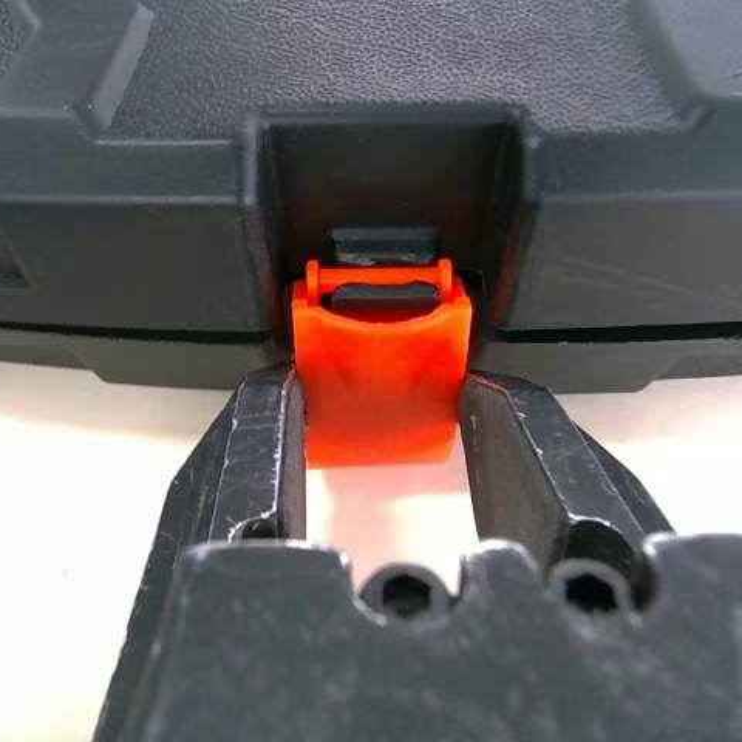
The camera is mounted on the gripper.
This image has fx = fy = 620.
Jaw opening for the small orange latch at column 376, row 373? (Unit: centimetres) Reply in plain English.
Close to 2.6 cm.
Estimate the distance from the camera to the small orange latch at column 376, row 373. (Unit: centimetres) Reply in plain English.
It's 9.5 cm away.
